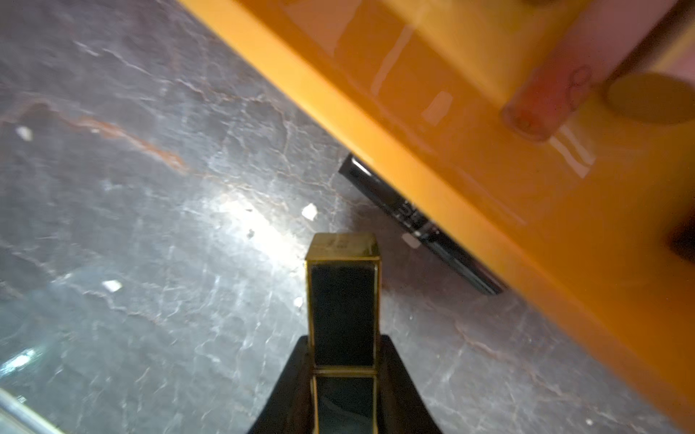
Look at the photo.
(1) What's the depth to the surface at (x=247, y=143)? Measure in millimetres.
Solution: 109mm.
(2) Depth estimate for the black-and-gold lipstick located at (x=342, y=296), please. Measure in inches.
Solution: 2.9in.
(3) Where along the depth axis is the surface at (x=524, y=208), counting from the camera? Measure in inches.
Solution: 3.9in.
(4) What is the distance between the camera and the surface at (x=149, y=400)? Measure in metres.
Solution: 0.145m.
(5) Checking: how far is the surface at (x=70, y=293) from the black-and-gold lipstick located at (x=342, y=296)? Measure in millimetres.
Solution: 163mm.
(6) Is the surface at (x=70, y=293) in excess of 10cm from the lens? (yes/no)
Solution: Yes.
